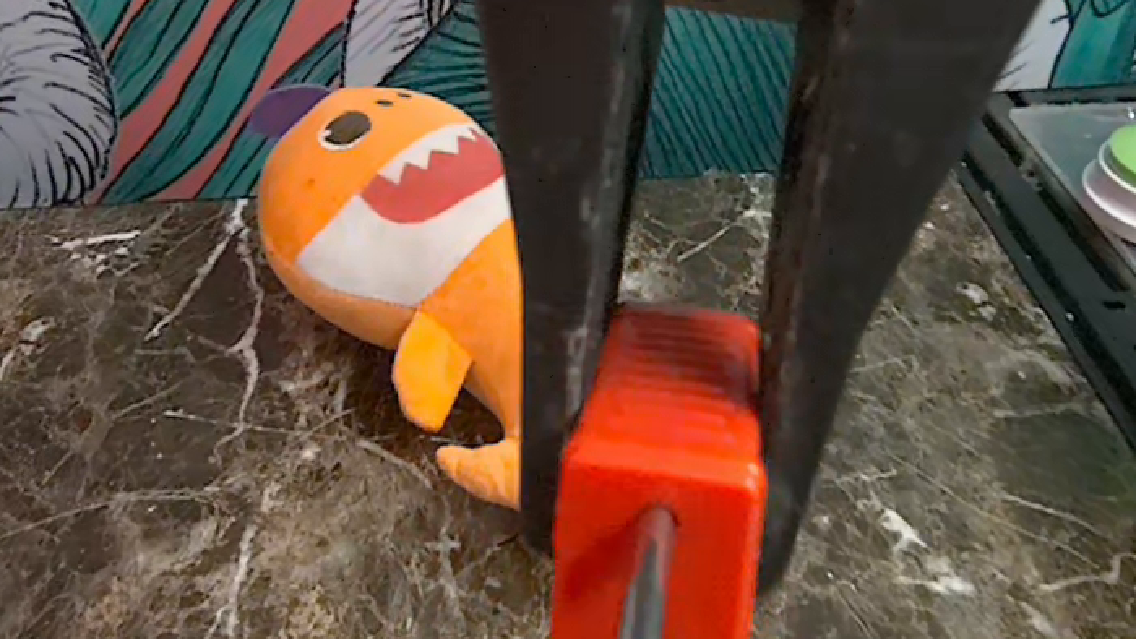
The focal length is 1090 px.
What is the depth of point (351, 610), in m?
0.40
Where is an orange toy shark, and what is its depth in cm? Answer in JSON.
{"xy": [408, 260], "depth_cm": 46.1}
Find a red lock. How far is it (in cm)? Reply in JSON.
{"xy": [711, 597], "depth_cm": 10.9}
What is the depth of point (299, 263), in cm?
46.6
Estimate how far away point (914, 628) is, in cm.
38.9
